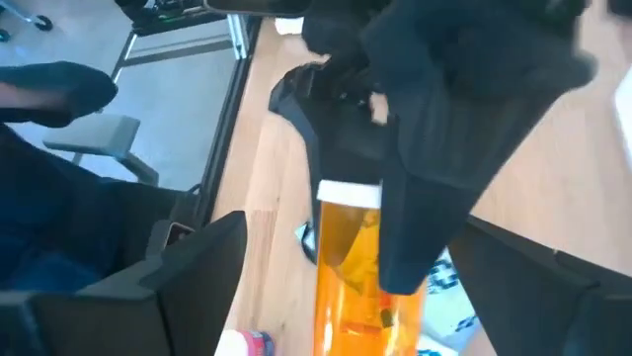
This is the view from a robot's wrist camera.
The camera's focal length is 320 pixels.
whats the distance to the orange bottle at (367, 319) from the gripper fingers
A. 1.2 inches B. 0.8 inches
A.
